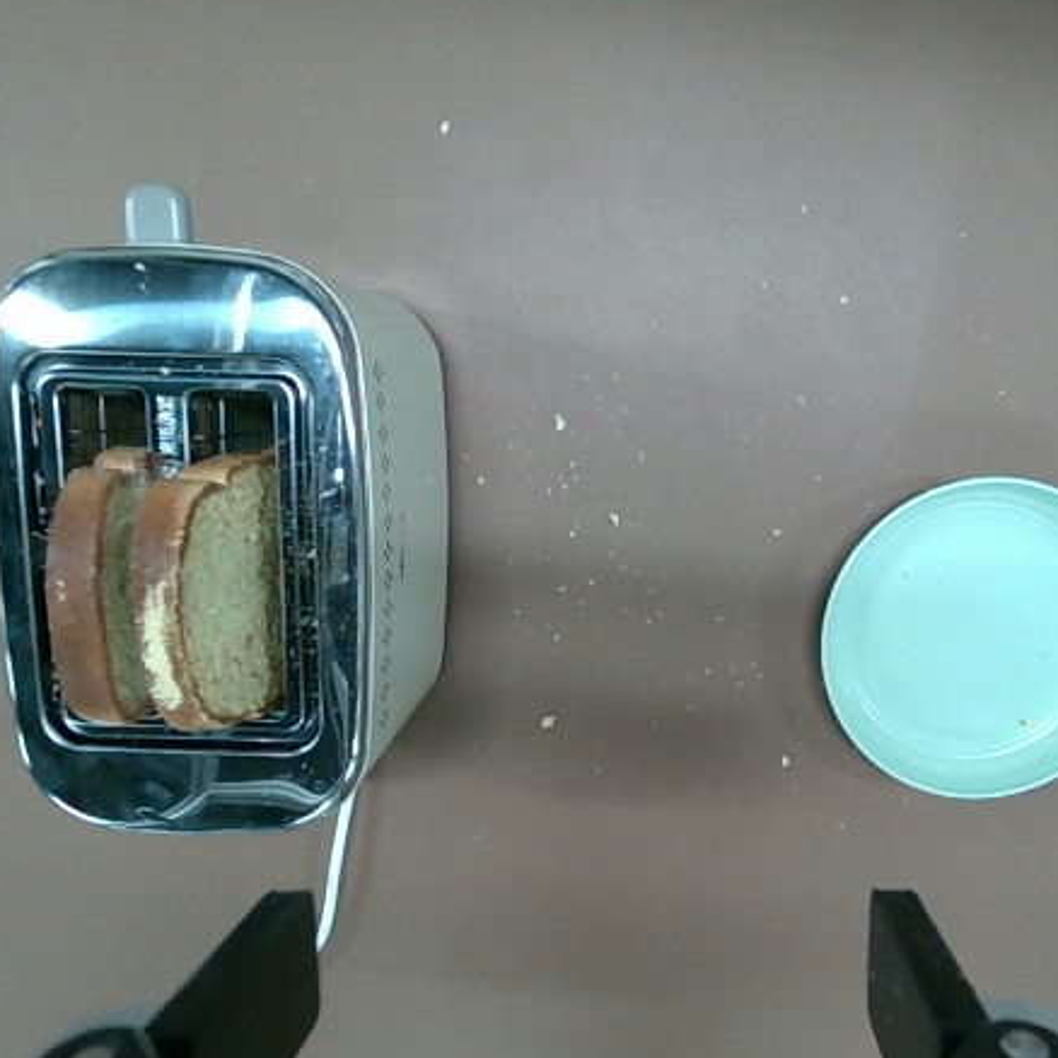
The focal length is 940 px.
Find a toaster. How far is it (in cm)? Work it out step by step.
Pixel: (189, 351)
Edges: (206, 248), (238, 830)
Size in the image = sqrt((238 - 206)^2 + (830 - 248)^2) = 583 px
Actual size: about 24.2 cm
Distance = focal length * actual size / size in the image = 940 * 24.2 / 583 = 39.0 cm
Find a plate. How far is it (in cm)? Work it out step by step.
Pixel: (989, 617)
Edges: (985, 479), (985, 795)
Size in the image = 795 - 479 = 316 px
Actual size: about 19.8 cm
Distance = focal length * actual size / size in the image = 940 * 19.8 / 316 = 58.9 cm
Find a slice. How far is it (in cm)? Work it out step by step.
Pixel: (204, 539)
Edges: (201, 461), (216, 729)
Size in the image = sqrt((216 - 201)^2 + (729 - 461)^2) = 268 px
Actual size: about 10.3 cm
Distance = focal length * actual size / size in the image = 940 * 10.3 / 268 = 36.1 cm
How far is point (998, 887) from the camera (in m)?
0.611
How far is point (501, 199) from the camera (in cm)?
53.3
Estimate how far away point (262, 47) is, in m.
0.518
